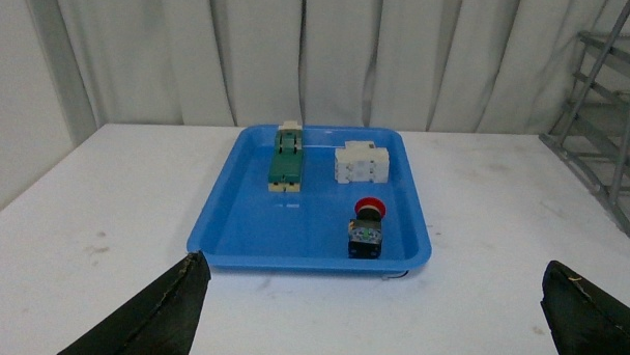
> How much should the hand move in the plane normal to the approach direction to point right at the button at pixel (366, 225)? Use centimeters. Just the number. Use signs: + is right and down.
3.1, 21.9
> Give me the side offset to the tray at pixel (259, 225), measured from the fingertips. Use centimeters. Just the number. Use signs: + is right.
-9.8
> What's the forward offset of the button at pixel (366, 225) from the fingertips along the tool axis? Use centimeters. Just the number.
29.7
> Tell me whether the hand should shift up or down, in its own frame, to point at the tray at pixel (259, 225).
down
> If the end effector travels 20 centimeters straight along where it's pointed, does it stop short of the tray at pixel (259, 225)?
Yep.
